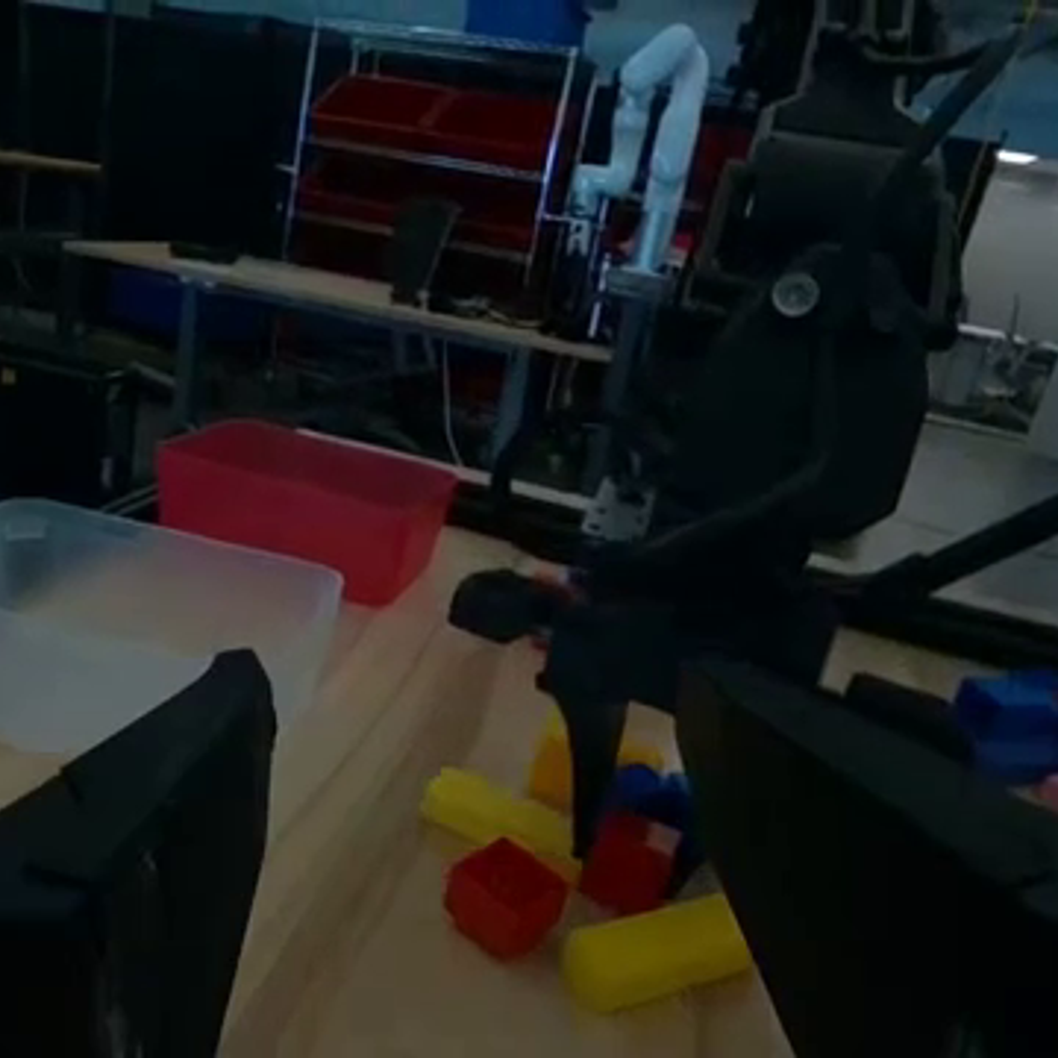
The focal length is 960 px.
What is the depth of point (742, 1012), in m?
0.331
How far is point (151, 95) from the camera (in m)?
3.482
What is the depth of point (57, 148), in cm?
357.7
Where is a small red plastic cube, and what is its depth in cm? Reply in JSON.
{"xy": [506, 891], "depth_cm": 33.9}
